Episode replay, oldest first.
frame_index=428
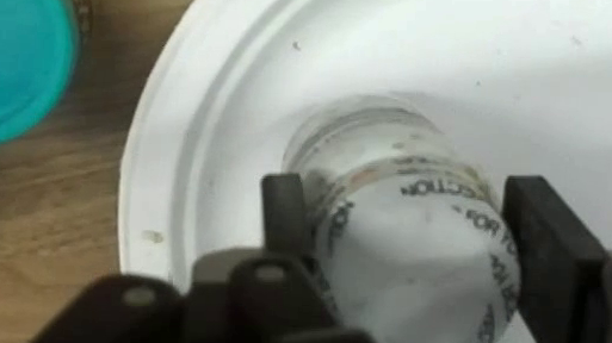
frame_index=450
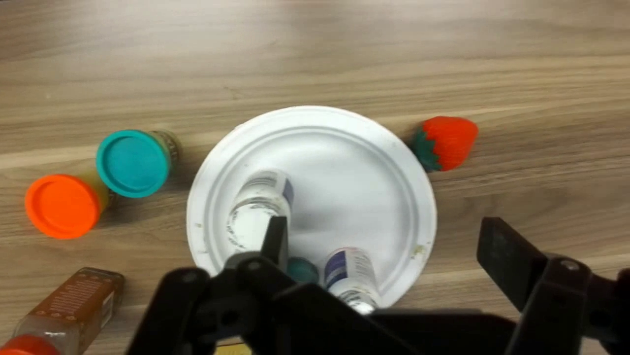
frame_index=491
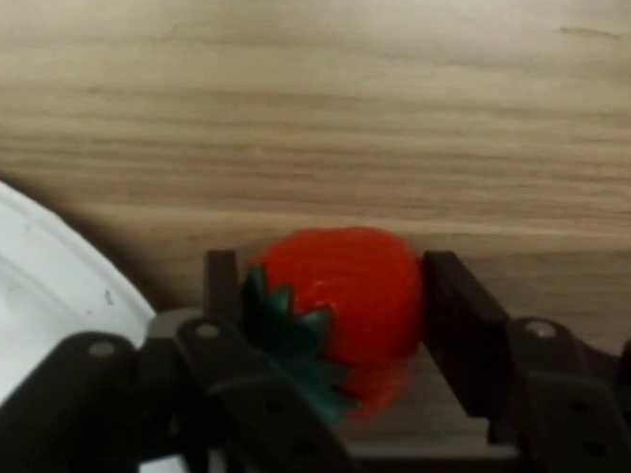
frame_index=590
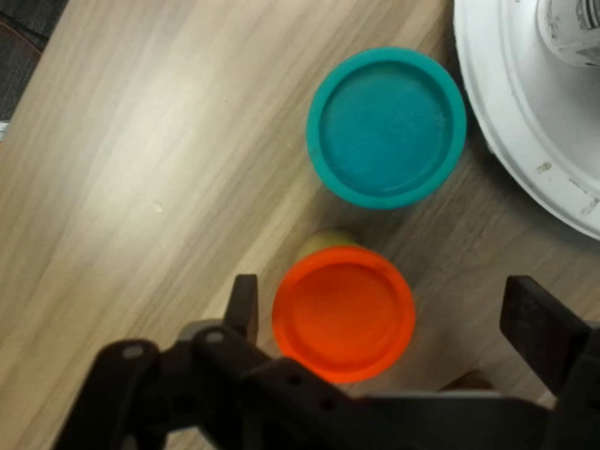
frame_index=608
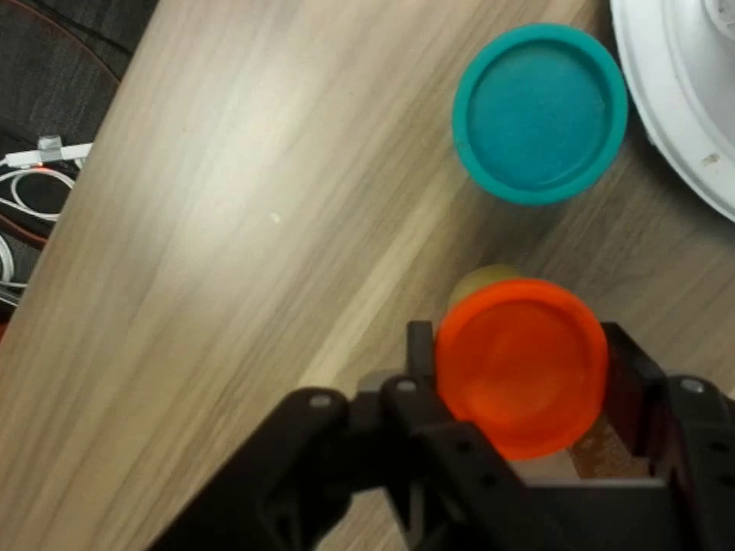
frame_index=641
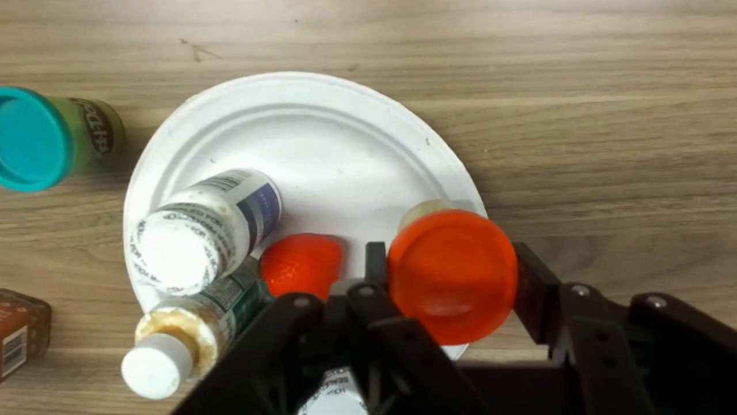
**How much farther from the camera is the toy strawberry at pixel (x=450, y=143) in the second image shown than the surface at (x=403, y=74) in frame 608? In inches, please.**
2.5 inches

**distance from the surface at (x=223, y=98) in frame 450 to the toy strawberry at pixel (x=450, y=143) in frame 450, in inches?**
~7.4 inches

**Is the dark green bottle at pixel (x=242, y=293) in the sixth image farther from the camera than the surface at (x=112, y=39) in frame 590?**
yes

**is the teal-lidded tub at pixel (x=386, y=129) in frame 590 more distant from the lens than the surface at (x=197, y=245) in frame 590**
no

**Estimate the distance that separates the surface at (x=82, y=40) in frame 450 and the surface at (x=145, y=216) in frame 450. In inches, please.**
~6.1 inches

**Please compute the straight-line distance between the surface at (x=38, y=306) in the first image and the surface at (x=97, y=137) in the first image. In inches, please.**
~2.4 inches

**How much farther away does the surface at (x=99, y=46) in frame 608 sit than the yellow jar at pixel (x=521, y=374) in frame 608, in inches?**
~43.3 inches

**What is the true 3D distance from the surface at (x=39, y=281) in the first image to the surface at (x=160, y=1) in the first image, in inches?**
~3.8 inches

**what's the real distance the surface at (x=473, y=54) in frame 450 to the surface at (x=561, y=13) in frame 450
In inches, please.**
~2.9 inches

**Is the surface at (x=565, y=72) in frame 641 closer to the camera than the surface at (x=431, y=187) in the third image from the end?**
no

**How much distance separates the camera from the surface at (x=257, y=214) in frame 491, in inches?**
~7.4 inches

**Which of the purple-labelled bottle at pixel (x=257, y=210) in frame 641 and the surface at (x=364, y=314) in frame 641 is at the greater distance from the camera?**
the purple-labelled bottle at pixel (x=257, y=210) in frame 641

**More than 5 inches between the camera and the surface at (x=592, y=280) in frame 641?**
yes

